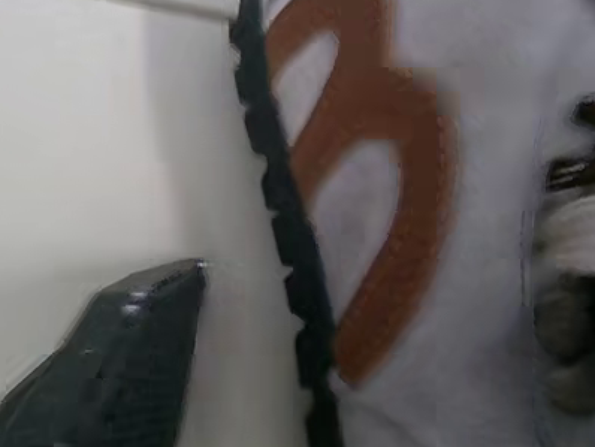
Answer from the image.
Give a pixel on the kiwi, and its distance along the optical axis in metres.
No kiwi in view, so I can't say.
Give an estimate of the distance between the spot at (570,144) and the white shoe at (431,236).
0.023 m.
